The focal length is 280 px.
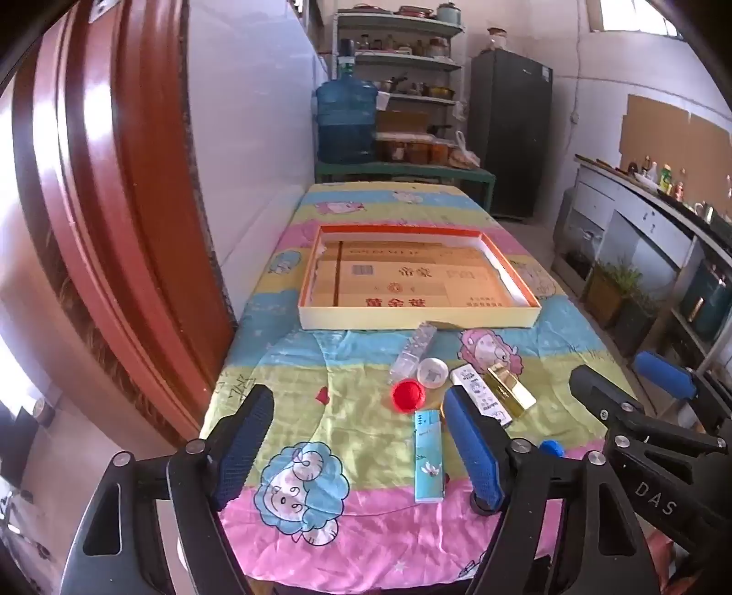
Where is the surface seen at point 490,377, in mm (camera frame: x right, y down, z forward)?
(134, 66, 265)

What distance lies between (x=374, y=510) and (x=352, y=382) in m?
0.12

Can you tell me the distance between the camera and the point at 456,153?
109.3cm

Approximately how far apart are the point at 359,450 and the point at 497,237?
1.721ft

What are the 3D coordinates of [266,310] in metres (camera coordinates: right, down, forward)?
(-0.119, -0.004, 0.345)

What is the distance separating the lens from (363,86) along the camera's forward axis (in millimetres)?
874

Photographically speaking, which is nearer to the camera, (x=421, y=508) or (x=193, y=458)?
(x=193, y=458)

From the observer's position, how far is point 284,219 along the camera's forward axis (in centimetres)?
56.5

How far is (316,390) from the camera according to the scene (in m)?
0.26

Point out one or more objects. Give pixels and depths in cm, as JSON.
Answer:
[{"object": "blue lighter", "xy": [429, 462], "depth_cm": 19.5}]

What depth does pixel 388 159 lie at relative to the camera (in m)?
1.12

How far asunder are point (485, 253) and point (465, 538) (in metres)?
0.44

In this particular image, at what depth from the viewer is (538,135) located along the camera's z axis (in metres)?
1.60

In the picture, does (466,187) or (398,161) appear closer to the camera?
(398,161)

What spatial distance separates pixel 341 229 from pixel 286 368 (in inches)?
11.29

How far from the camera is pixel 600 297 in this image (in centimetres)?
105.0

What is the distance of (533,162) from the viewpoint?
1.77 m

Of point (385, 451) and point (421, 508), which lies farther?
point (385, 451)
